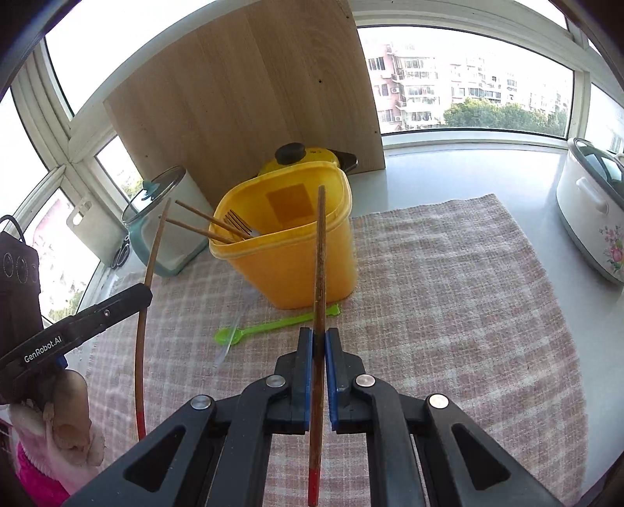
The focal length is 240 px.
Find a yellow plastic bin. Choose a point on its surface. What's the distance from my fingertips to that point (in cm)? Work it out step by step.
Where the fingertips would meet: pixel (316, 337), depth ≈ 12.9 cm
Yellow plastic bin: pixel (276, 203), depth ≈ 29.6 cm
Forward = object depth - fingertip depth = 29.6 - 12.9 = 16.7 cm
Right of the fingertips ≈ -5.0 cm
Down from the fingertips ≈ -12.3 cm
Straight-line distance = √(forward² + right² + down²) = √(16.7² + (-5.0)² + (-12.3)²) = 21.3 cm
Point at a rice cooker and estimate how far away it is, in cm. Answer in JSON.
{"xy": [180, 245], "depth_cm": 40.8}
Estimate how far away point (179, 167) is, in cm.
39.8
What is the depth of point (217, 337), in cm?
31.0
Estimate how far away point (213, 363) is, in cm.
29.6
